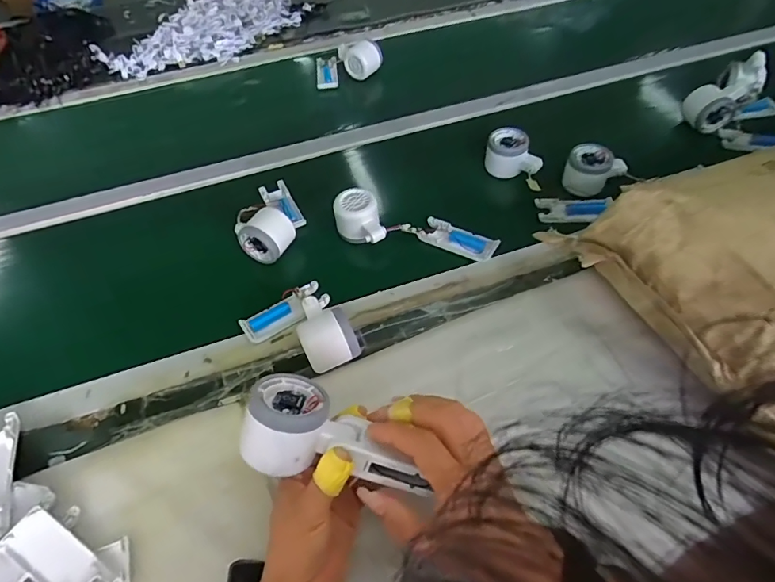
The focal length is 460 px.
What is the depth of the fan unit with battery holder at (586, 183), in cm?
63.3
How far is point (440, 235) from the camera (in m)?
0.58
